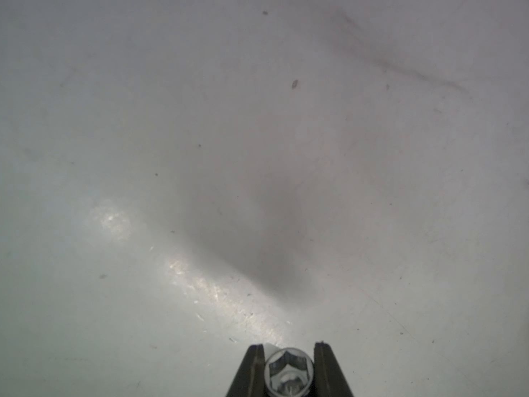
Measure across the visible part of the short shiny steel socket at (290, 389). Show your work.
Physical span ≈ 1.5 cm
Opposite edges: (266, 391), (311, 389)
Span in pixels = √((311 − 266)² + (391 − 389)²) = 45 px
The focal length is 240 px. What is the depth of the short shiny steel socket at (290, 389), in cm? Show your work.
Depth = focal length × physical span / span in pixels = 240 × 1.5 / 45 = 8.0 cm
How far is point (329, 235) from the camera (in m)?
0.119
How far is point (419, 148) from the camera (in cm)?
11.5
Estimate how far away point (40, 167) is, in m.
0.086
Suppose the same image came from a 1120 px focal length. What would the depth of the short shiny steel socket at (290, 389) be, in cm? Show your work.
Depth = focal length × physical span / span in pixels = 1120 × 1.5 / 45 = 37.3 cm
